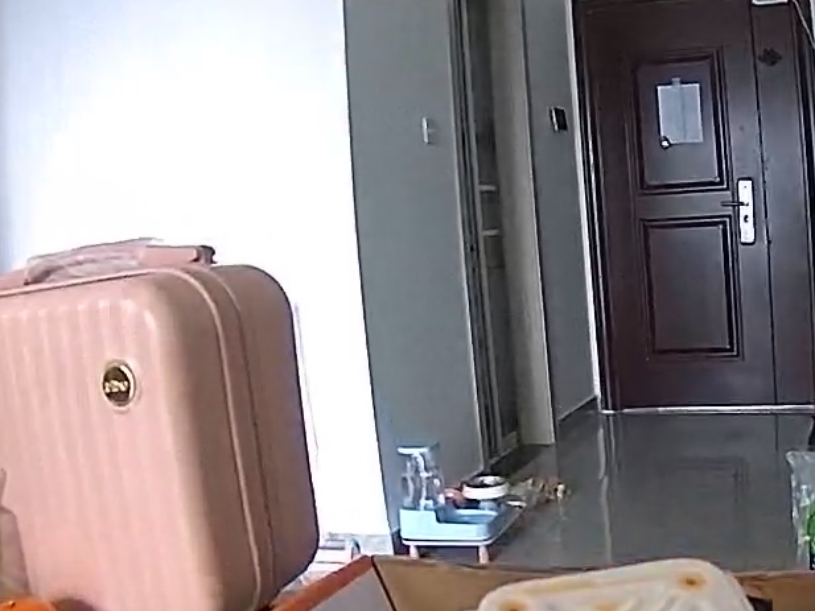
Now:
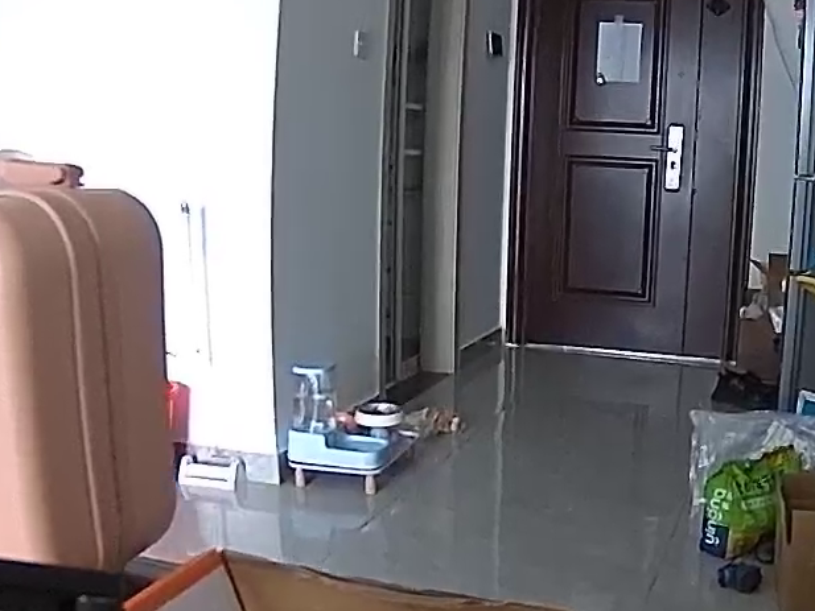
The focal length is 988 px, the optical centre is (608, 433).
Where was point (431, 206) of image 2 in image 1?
[515, 283]
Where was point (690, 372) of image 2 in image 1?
[784, 420]
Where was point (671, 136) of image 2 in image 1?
[741, 190]
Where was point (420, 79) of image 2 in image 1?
[490, 161]
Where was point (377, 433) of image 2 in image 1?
[485, 505]
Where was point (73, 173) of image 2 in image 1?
[206, 253]
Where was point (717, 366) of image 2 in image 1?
[811, 411]
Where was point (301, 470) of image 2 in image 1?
[415, 547]
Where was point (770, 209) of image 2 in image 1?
out of view
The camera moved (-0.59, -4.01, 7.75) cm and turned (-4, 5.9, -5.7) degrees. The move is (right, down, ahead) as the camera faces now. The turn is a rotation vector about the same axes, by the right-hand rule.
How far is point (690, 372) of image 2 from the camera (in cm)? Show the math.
Same point in image 1: (784, 420)
Lens distortion: small
With the camera's turn undone = (784, 420) rotated by (4, -5.9, 5.7) degrees = (685, 364)
Parallax in y = 364 − 372 = -8 px, too small to triangulate
Depth by eye ≈ 450.6 cm
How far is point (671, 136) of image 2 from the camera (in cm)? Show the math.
Same point in image 1: (741, 190)
Lens distortion: too large to triangulate
Depth by eye ≈ 450.6 cm
